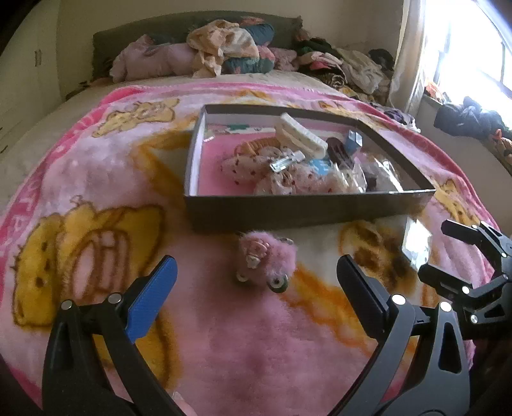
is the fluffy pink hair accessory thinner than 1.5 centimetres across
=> No.
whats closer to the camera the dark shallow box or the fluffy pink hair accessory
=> fluffy pink hair accessory
